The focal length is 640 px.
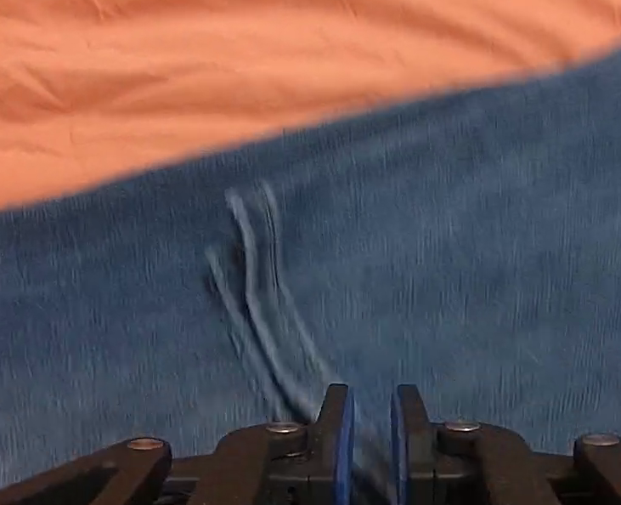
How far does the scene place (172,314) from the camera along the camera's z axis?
0.229 m

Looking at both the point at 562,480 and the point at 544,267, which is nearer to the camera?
the point at 562,480

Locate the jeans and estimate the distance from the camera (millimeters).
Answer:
[461, 275], 232 millimeters

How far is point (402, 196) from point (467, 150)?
0.042 meters

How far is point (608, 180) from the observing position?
0.259 meters

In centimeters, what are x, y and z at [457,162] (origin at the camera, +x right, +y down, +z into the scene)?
(6.3, -3.9, 26.4)

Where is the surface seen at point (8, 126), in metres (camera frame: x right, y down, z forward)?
(-0.154, -0.062, 0.289)

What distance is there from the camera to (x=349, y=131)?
0.870 ft

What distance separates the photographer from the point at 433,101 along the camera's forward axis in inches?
10.78

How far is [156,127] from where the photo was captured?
290 millimetres

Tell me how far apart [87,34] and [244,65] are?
104 mm

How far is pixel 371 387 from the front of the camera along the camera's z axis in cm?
20.3

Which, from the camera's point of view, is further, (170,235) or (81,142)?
(81,142)

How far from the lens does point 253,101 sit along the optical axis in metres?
0.295

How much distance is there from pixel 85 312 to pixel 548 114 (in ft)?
0.726

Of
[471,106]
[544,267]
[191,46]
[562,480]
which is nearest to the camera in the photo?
[562,480]

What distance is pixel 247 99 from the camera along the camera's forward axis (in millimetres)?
296

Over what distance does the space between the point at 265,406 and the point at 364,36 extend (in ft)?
0.707
